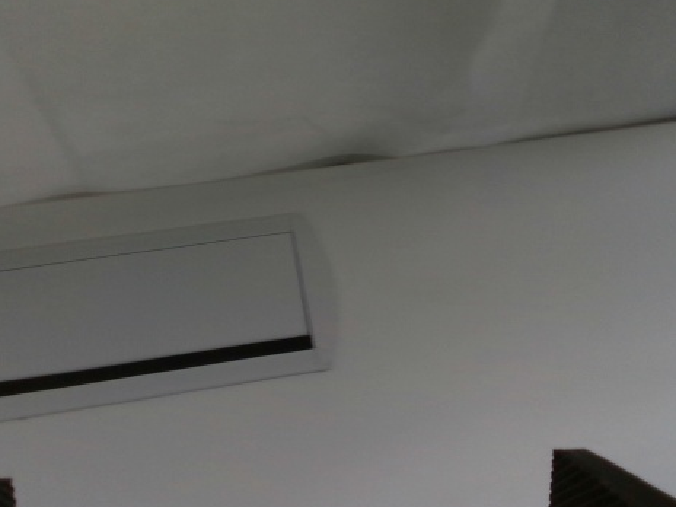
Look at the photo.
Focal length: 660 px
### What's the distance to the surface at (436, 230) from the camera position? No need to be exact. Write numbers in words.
Nineteen inches.

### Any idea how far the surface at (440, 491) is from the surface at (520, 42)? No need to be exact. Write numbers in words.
Eleven inches.

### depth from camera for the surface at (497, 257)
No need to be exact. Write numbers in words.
Eighteen inches.

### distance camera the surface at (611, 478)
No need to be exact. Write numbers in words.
Four inches.

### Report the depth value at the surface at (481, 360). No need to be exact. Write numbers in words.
Seventeen inches.

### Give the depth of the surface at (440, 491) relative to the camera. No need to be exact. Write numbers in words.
Fifteen inches.

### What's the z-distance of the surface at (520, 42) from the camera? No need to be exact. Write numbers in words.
Sixteen inches.

